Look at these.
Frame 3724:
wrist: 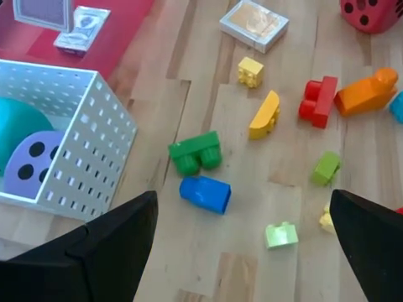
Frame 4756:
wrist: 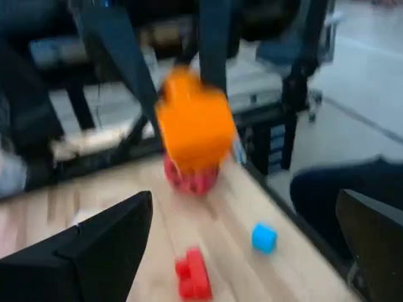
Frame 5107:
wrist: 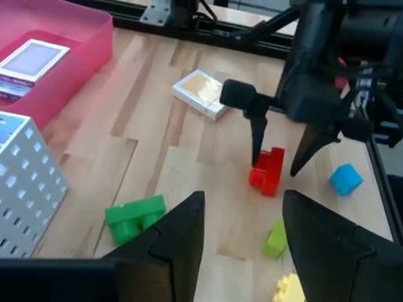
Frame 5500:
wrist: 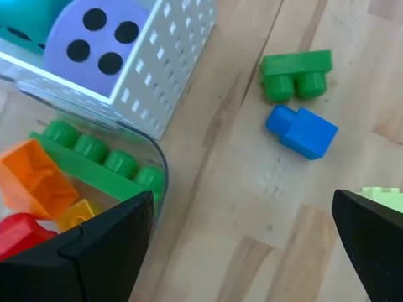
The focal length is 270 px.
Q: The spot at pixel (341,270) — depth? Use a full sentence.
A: As far as I can tell, the spot at pixel (341,270) is 24.5 centimeters from the camera.
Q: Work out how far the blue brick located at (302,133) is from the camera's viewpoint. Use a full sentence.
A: The distance from the camera to the blue brick located at (302,133) is 23.4 centimeters.
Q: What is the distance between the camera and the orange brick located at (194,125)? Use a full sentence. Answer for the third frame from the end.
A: From where the picture was taken, the orange brick located at (194,125) is about 11.6 centimeters away.
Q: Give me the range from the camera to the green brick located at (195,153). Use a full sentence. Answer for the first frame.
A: The green brick located at (195,153) sits 34.0 centimeters from the camera.
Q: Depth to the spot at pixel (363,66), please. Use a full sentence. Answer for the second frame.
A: The camera's distance to the spot at pixel (363,66) comes out to 314.6 centimeters.
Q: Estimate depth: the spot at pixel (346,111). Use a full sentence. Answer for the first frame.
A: In camera coordinates, the spot at pixel (346,111) has a depth of 34.9 centimeters.
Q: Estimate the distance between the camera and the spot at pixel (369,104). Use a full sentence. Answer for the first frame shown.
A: Along the camera's viewing axis, the spot at pixel (369,104) is 34.4 centimeters out.
